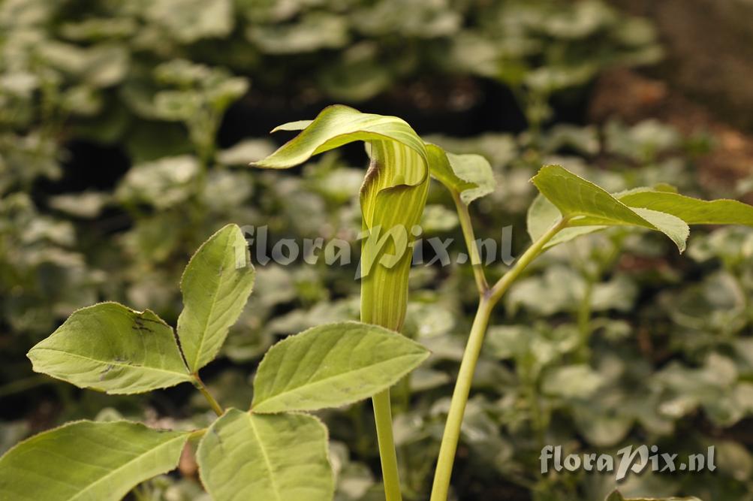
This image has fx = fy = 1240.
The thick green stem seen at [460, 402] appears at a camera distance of 587 mm.
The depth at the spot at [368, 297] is 574 mm.
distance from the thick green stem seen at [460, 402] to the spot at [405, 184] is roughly 112 mm
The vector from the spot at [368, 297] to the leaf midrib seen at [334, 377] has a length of 58 mm.
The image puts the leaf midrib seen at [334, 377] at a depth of 527 mm.
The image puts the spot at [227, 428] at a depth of 515 mm.
